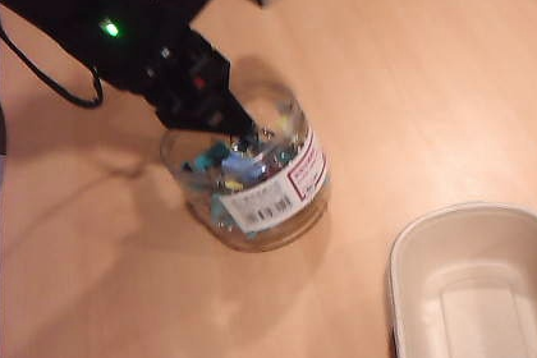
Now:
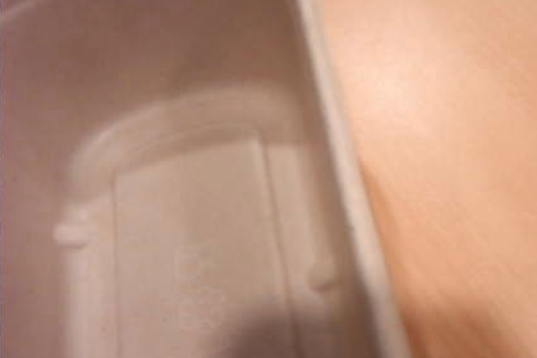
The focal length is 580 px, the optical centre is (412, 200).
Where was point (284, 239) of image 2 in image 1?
[524, 339]
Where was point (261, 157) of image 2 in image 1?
[511, 299]
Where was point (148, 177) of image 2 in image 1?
[458, 296]
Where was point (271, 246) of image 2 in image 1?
[518, 341]
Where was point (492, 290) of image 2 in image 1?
out of view
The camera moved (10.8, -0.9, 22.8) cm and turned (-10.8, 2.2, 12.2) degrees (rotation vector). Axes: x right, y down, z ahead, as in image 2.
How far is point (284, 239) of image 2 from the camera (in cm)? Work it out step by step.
Same point in image 1: (524, 339)
Lens distortion: small
With the camera's turn undone = (524, 339) rotated by (10.8, -2.2, -12.2) degrees = (513, 204)
Shift in x = 513 - 284 = 229 px
Pixels from centre = 513 - 412 = 101 px
Depth = (focal length * move right - pixels from centre * move ahead) / shift = (580 * 10.8 - 101 * 22.8) / 229 = (6264 - 2302.8) / 229 = 3961.2 / 229 = 17.3 cm
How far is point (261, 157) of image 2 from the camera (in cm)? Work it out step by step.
Same point in image 1: (511, 299)
Lens distortion: small
With the camera's turn undone = (511, 299) rotated by (10.8, -2.2, -12.2) degrees = (494, 169)
Shift in x = 494 - 261 = 233 px
Pixels from centre = 494 - 412 = 82 px
Depth = (focal length * move right - pixels from centre * move ahead) / shift = (580 * 10.8 - 82 * 22.8) / 233 = (6264 - 1869.6) / 233 = 4394.4 / 233 = 18.9 cm
